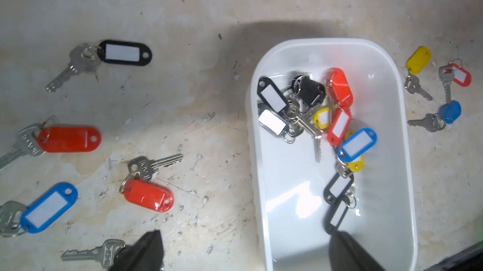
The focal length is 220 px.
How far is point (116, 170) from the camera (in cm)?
21.1
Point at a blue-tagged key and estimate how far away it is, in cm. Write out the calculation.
Position in the image: (60, 198)
Endpoints: (40, 198), (57, 217)
Size in pixels = sqrt((57 - 40)^2 + (217 - 198)^2) = 25 px
True size ≈ 2.2 cm
Depth = focal length * true size / size in pixels = 220 * 2.2 / 25 = 19.4 cm
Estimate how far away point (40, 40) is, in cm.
19.9
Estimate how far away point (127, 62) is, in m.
0.215
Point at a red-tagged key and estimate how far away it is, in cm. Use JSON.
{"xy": [57, 139], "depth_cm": 19.7}
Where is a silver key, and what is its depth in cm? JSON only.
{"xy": [25, 146], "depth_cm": 19.3}
